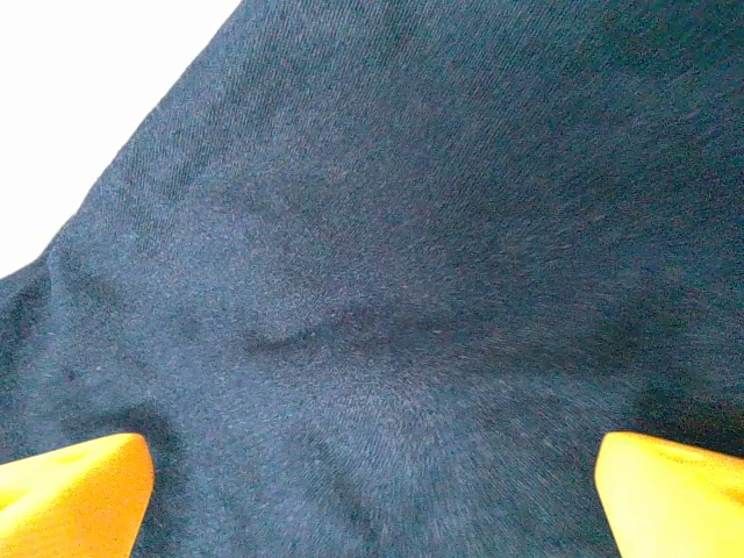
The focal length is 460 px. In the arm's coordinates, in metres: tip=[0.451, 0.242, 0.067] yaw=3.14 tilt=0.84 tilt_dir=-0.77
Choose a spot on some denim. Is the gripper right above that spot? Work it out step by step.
Denim: at (412, 247)
Spot straight below the gripper: (452, 428)
Gap right in the picture ≈ -0.010 m
Gap up in the picture ≈ 0.048 m
Picture right, in the arm's axes = (cos(yaw), sin(yaw)) = (cos(3.14), sin(3.14)) = (-1.000, 0.002)
Picture up, in the arm's axes = (-sin(yaw), cos(yaw)) = (-0.002, -1.000)
Move = gap right × picture right + gap up × picture up = -0.010 × (-1.000, 0.002) + 0.048 × (-0.002, -1.000) = (0.010, -0.048) m
Target = tip + move = (0.451, 0.242) + (0.010, -0.048) = (0.461, 0.194) m
Length of the move = √(0.010² + (-0.048)²) = 0.049 m
Lined up (within 0.02 m)? 0.049 ≥ 0.02, so no
